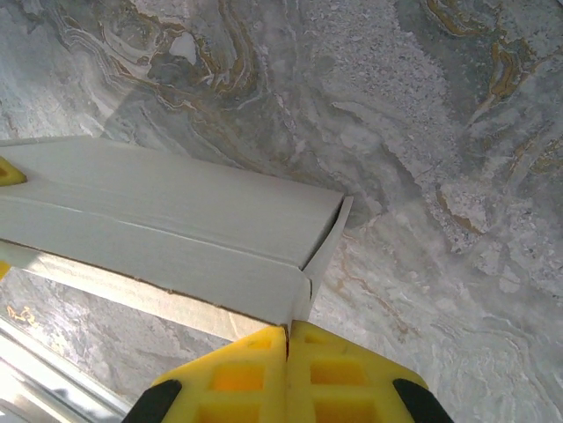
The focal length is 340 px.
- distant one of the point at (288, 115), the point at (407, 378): the point at (288, 115)
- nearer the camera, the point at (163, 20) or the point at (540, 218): the point at (540, 218)
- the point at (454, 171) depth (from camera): 20.3 centimeters
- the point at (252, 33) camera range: 22.0 centimeters
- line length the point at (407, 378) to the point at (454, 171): 16.9 centimeters
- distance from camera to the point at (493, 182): 19.8 centimeters
